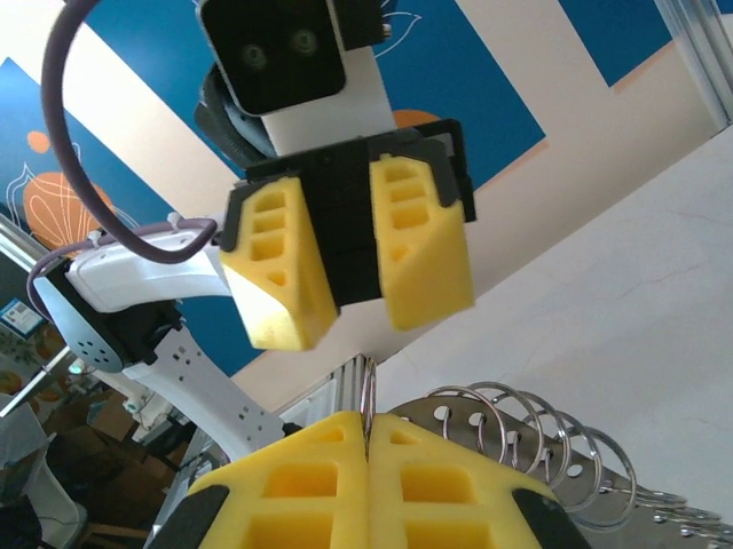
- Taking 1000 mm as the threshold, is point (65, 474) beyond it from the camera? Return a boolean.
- true
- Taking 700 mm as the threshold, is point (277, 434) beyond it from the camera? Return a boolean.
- false
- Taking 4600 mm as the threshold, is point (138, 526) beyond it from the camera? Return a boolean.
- false
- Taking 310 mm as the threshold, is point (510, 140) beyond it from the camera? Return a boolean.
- true
